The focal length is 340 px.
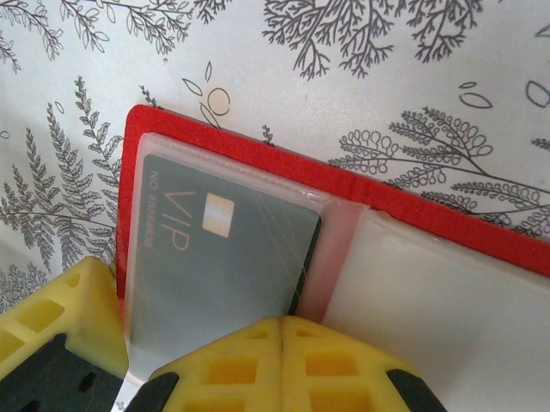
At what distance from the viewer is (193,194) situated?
0.303 ft

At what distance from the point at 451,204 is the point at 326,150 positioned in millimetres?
31

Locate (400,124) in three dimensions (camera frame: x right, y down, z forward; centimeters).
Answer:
(2.7, -1.8, 7.4)

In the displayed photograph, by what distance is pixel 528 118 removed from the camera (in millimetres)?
65

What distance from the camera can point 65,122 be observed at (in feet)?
0.393

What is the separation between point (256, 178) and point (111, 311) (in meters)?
0.074

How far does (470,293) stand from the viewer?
2.81 inches

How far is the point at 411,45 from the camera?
0.230 feet

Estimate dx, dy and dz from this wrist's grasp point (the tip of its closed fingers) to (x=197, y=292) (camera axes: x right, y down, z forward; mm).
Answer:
(-25, -10, 8)

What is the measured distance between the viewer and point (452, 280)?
72 millimetres

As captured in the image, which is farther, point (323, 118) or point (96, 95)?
point (96, 95)

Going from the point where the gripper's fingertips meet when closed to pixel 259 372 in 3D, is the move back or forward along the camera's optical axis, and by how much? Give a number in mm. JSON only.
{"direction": "back", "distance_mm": 29}

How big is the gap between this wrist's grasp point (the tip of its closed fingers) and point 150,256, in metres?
0.047

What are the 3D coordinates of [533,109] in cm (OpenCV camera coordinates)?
(4.9, -1.9, 6.4)

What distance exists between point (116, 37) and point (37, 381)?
0.322 ft

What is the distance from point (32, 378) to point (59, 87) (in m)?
0.093

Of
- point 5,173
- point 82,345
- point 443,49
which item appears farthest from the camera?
point 5,173

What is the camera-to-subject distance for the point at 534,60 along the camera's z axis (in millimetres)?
62

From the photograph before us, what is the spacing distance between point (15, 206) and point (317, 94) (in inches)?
5.68

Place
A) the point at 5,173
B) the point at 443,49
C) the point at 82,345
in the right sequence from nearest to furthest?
the point at 443,49
the point at 82,345
the point at 5,173

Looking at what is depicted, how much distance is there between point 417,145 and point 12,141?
15.3 centimetres

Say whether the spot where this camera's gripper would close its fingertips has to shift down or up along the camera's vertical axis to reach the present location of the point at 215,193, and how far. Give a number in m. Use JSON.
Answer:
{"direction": "up", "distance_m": 0.039}

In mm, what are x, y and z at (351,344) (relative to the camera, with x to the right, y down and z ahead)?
(16, 30, 73)

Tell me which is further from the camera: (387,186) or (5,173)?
(5,173)

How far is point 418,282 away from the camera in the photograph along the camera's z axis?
75mm

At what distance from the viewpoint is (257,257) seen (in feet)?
0.293

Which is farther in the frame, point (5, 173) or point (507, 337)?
point (5, 173)
